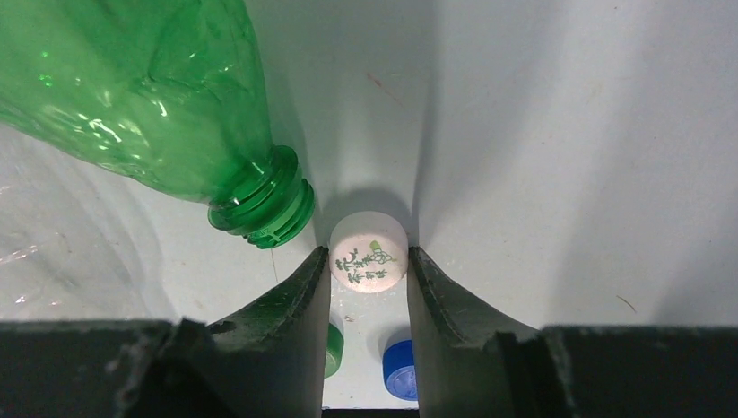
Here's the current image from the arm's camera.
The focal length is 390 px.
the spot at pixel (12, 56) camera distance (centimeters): 7
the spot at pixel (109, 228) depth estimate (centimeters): 14
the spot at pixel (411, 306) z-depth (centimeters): 14
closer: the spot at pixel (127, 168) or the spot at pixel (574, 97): spot at pixel (127, 168)
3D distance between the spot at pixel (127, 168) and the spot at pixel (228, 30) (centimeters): 4
